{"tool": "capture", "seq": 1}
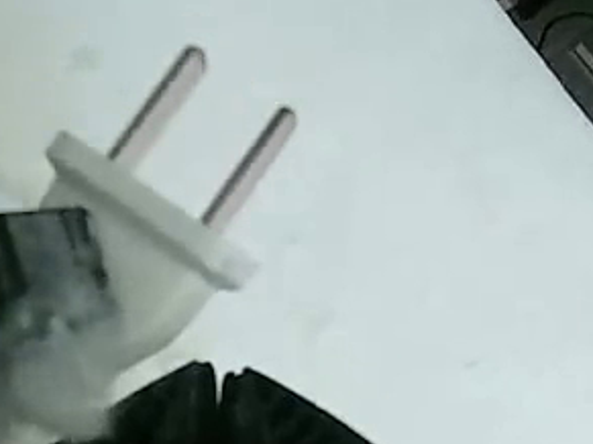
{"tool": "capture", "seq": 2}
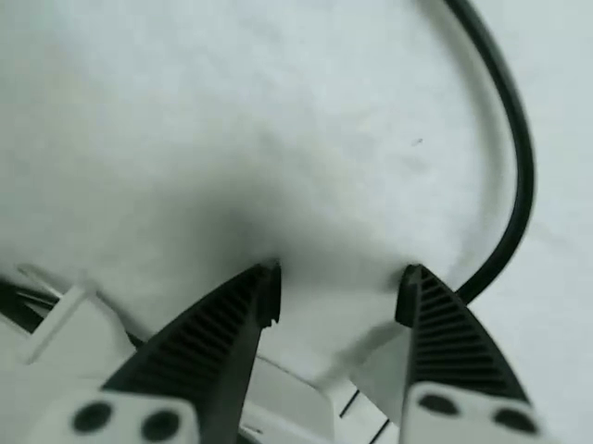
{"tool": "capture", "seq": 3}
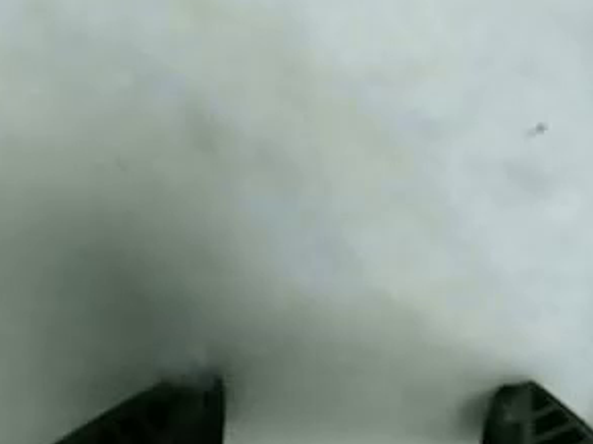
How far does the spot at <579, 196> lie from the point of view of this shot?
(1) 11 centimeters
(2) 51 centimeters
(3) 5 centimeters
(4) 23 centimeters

1

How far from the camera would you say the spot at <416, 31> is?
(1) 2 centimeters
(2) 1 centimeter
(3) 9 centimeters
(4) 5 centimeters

3

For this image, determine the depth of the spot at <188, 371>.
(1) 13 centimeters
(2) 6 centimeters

1

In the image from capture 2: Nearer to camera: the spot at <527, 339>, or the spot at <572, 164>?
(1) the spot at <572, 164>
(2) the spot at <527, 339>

1

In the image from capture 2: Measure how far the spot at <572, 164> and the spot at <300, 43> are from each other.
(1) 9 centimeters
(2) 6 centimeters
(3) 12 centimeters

1

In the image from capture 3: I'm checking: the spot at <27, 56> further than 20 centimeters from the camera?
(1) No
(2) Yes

1

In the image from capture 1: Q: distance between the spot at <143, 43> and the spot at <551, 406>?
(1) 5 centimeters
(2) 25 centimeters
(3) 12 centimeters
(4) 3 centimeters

2

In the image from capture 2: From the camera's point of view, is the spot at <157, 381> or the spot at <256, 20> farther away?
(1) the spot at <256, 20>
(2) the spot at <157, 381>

1

